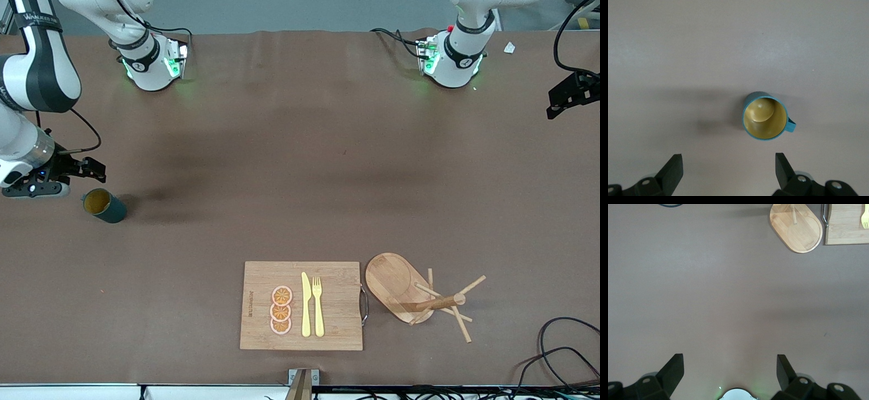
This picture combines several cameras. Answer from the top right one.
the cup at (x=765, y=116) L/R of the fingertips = Right
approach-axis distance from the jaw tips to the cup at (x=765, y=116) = 207 millimeters
